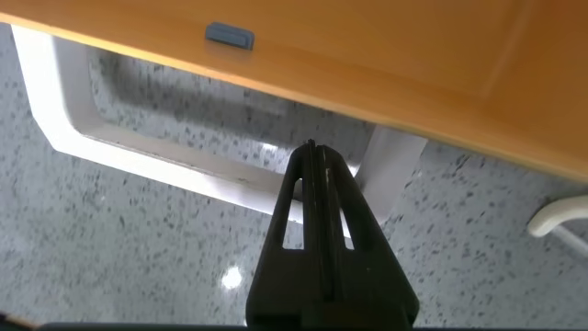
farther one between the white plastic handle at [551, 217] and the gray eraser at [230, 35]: The white plastic handle.
